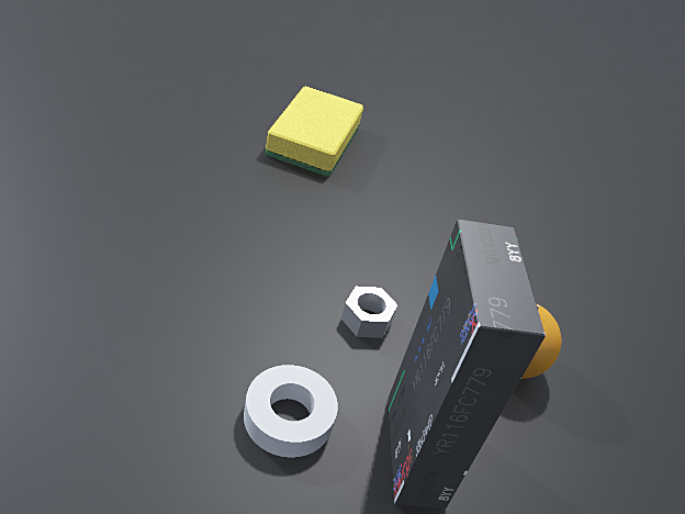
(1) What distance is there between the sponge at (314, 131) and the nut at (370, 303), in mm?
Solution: 227 millimetres
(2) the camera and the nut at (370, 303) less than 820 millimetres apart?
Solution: Yes
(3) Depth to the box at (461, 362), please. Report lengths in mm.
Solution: 374 millimetres
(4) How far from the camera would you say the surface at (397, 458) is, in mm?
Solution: 482 millimetres
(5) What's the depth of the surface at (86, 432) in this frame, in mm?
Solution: 471 millimetres
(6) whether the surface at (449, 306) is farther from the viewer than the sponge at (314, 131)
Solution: No
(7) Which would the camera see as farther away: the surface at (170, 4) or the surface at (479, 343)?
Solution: The surface at (170, 4)
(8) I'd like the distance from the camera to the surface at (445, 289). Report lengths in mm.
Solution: 424 millimetres
